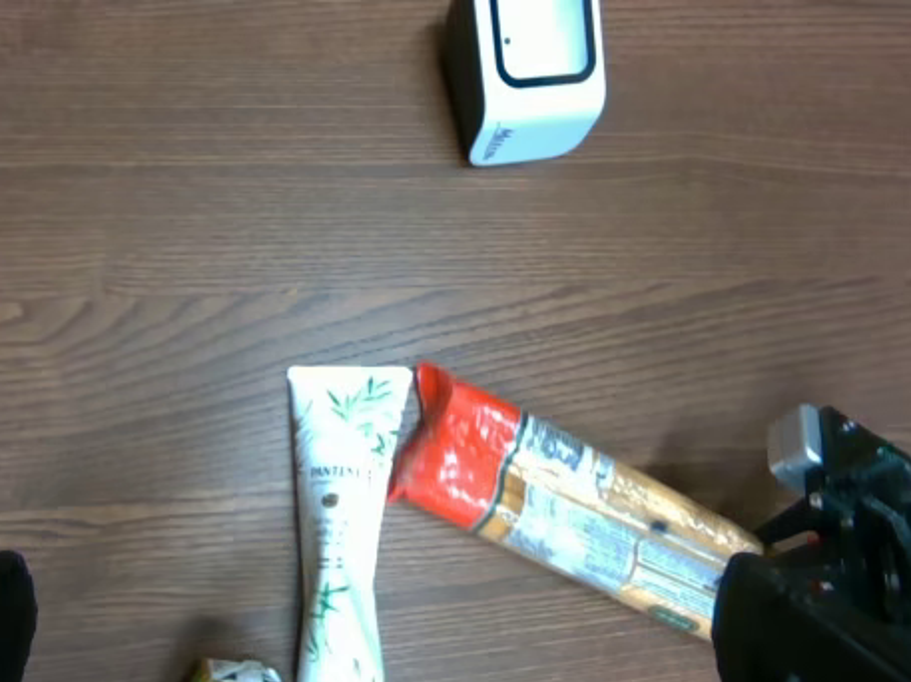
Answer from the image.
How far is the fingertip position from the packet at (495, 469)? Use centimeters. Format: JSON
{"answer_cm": 30.5}
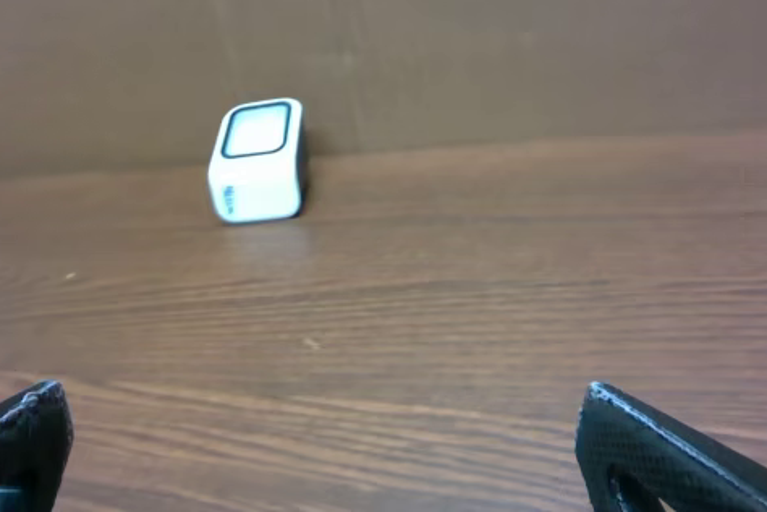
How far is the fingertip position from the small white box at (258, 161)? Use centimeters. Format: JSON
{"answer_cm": 43.9}
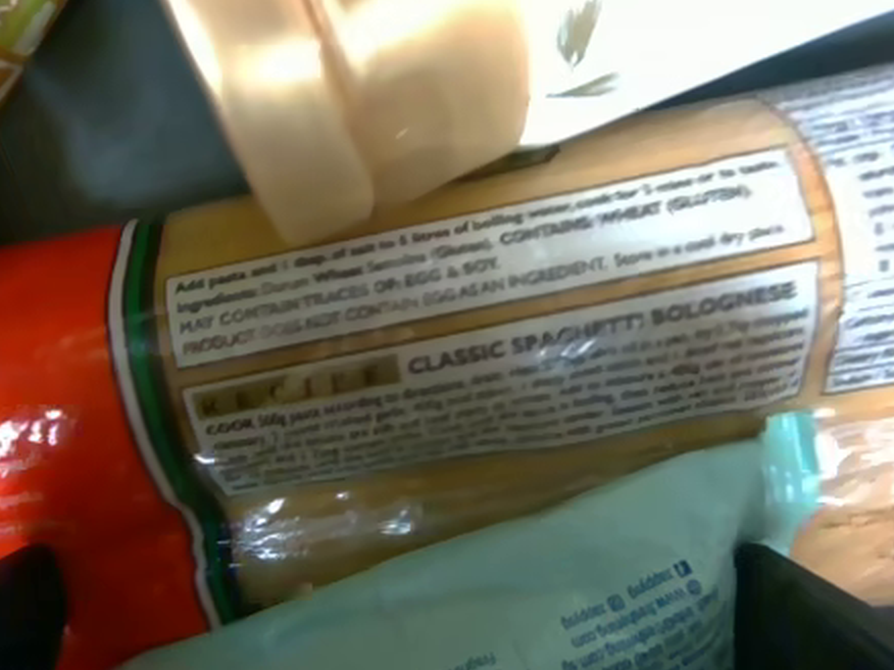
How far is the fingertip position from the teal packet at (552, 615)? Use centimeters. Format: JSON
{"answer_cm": 2.8}
